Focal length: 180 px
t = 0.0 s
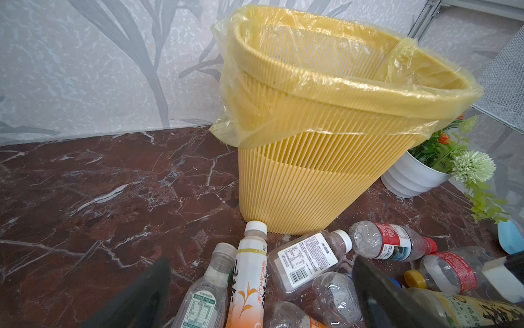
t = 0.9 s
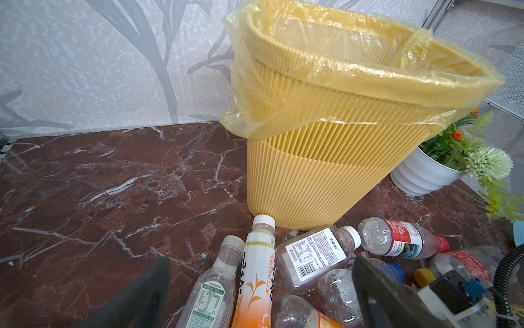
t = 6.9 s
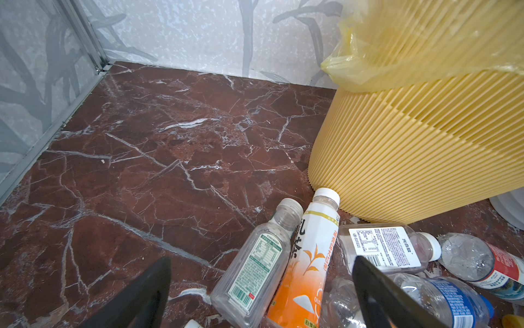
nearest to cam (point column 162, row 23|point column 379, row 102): point column 379, row 102
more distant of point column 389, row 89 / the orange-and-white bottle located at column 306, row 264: orange-and-white bottle located at column 306, row 264
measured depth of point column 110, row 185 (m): 0.298
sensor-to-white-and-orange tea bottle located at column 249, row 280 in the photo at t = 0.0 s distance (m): 0.259
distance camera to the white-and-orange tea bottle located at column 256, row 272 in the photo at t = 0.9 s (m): 0.260
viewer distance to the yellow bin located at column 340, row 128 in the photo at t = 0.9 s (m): 0.177
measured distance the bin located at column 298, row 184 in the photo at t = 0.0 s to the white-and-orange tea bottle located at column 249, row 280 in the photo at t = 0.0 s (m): 0.145
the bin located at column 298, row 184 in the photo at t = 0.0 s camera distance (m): 0.241
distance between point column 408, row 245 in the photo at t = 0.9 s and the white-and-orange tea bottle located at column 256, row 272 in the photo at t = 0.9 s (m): 0.266
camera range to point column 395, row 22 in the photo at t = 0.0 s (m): 0.578
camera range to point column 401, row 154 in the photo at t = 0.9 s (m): 0.207
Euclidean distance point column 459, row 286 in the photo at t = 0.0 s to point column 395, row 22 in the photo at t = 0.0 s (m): 0.670
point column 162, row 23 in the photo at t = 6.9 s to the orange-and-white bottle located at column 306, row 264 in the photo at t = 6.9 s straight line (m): 0.563
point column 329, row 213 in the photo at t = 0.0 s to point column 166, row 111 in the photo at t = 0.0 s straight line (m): 0.490
